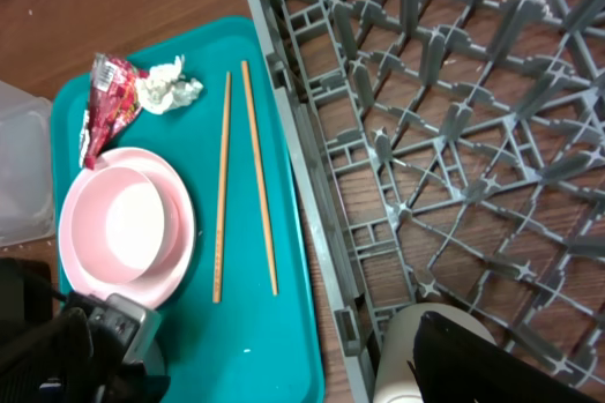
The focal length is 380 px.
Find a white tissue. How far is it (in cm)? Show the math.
Location: (167, 92)
Edges: (158, 64), (176, 106)
Size in pixels = √((176 − 158)² + (106 − 64)²) = 46 px
Physical size ≈ 4.7 cm
Distance = focal length × physical size ÷ size in pixels = 380 × 4.7 ÷ 46 = 38.8 cm
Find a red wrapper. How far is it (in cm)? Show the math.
Location: (113, 107)
Edges: (87, 109), (134, 117)
Size in pixels = √((134 − 87)² + (117 − 109)²) = 48 px
Physical size ≈ 5.3 cm
Distance = focal length × physical size ÷ size in pixels = 380 × 5.3 ÷ 48 = 42.0 cm
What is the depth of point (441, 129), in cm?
29.7
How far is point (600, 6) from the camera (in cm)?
25.2
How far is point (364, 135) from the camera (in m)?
0.327
